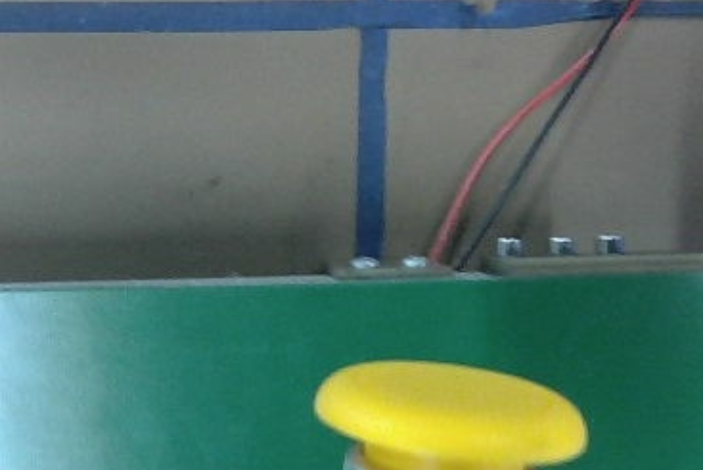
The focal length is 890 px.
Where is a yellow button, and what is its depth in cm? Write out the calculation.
Location: (441, 428)
Endpoints: (320, 417), (587, 442)
Size in pixels = √((587 - 320)² + (442 - 417)²) = 268 px
Actual size ≈ 4.3 cm
Depth = focal length × actual size / size in pixels = 890 × 4.3 / 268 = 14.3 cm
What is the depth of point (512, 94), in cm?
31.1
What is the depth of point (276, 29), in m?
0.308
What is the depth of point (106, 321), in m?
0.247
